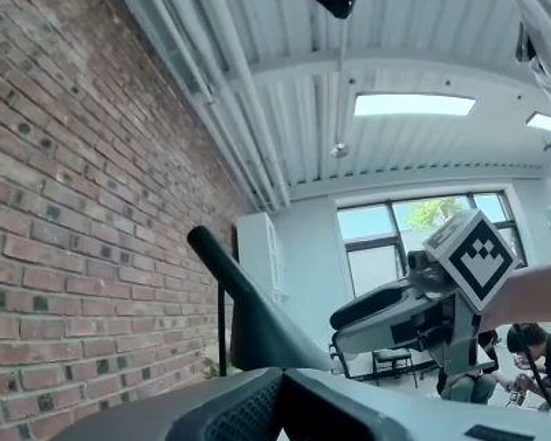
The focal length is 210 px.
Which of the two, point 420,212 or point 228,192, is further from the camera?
point 420,212

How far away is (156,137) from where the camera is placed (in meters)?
0.971

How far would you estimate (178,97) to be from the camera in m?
1.269

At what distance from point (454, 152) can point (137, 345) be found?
4.150m

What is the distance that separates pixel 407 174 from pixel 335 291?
2214mm

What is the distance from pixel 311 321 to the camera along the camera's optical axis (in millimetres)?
2462

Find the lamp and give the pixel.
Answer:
[248,318]

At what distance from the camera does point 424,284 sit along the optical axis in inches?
6.78

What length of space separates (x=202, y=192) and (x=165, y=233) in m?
0.546

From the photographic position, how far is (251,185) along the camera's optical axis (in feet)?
8.451

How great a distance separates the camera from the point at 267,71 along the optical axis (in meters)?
1.468

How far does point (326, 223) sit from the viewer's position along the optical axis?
3.032 m

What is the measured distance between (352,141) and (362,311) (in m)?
2.714

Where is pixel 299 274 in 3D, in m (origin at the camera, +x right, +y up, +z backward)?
(0.332, -0.739, -2.768)

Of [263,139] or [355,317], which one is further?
[263,139]

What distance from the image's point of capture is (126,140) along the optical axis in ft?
2.462

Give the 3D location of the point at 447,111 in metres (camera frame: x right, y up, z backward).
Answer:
(1.546, 1.086, -1.539)

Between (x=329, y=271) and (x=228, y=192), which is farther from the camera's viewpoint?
(x=329, y=271)
